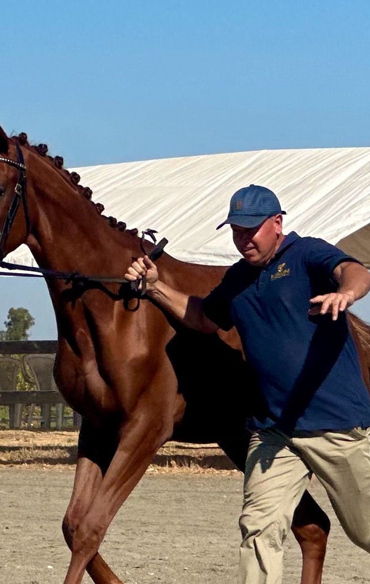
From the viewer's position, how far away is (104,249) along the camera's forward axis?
6.06 meters

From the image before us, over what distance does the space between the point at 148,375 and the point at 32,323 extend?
43074 millimetres

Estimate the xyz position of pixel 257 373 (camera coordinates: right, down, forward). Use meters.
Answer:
(0.29, 0.32, 5.41)

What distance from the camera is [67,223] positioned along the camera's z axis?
6.03 meters

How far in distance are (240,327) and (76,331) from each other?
32.7 inches

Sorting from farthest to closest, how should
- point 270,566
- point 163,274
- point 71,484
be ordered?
point 71,484 > point 163,274 > point 270,566

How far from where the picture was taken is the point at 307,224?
56.0 ft

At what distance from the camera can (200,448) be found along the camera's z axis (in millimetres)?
18546

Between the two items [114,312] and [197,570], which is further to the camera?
[197,570]

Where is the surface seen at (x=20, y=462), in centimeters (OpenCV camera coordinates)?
(-204, 212, 1688)

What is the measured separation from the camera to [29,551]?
9.47 m

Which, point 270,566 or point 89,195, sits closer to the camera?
point 270,566

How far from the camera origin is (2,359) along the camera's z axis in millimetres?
21216

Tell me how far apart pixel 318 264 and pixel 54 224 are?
1341mm

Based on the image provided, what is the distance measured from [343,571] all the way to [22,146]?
3.99 m

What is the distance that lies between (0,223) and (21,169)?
0.87 feet

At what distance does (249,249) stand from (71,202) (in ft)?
3.56

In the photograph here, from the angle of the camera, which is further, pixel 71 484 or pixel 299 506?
pixel 71 484

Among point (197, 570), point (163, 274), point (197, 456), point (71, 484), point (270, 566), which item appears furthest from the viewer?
point (197, 456)

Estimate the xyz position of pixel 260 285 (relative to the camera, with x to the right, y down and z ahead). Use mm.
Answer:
(296, -27, 5371)

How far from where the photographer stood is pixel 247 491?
538 centimetres

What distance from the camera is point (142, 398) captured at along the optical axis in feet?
19.2

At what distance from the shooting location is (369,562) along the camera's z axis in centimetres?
915
